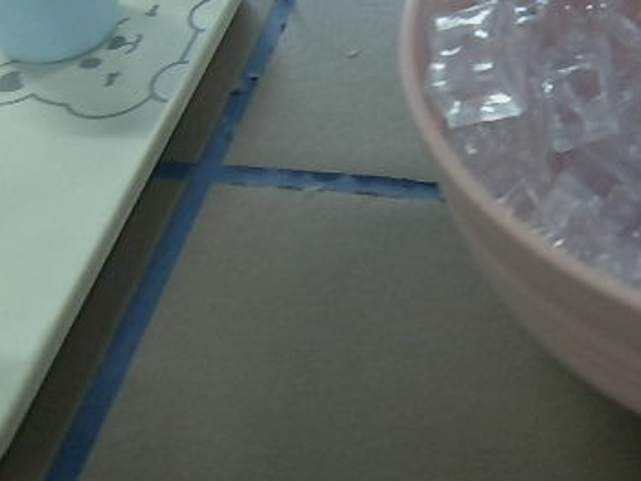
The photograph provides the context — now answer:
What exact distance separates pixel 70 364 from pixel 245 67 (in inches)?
6.19

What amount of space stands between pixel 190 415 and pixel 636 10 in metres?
0.187

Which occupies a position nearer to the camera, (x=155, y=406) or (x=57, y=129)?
(x=155, y=406)

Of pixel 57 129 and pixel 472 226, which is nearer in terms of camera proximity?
pixel 472 226

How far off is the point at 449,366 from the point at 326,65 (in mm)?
165

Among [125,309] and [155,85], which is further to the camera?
[155,85]

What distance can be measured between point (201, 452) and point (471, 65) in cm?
13.4

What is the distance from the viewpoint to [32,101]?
1.250 ft

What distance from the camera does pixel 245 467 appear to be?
0.247 meters

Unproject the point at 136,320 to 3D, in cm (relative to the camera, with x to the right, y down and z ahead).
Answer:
(-6.0, 2.7, 29.1)

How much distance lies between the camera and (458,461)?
23.6cm

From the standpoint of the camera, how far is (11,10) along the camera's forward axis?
38.2 centimetres

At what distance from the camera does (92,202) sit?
0.332m

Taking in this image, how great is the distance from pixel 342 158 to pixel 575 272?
177 mm

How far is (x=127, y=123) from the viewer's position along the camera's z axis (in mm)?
361

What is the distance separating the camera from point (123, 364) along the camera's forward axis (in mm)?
279

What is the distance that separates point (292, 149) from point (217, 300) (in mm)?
76

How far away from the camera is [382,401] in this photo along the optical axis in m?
0.254

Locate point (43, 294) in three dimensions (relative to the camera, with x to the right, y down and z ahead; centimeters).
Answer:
(-9.4, 1.9, 30.4)

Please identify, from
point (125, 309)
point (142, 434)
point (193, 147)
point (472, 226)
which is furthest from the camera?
point (193, 147)

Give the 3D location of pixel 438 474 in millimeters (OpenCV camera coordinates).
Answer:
(33, 66, 234)

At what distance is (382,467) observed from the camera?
23.9cm

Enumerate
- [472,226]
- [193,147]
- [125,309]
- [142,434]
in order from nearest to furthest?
[472,226]
[142,434]
[125,309]
[193,147]
